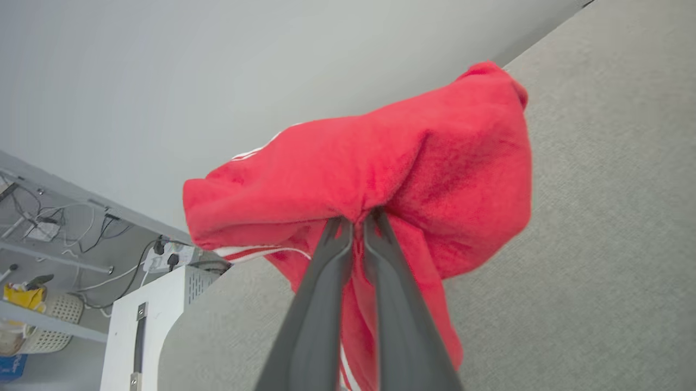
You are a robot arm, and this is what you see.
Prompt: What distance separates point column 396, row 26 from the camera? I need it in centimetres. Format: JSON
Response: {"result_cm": 45.5}

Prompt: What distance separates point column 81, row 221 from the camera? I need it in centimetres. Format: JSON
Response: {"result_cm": 135.6}

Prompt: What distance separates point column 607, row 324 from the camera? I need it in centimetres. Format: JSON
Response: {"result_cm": 19.9}

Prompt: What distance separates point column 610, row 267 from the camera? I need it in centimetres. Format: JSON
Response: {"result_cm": 21.6}

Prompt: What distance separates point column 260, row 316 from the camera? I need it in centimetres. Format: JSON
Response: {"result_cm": 31.6}

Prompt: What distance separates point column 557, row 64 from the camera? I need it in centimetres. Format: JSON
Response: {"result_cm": 35.8}

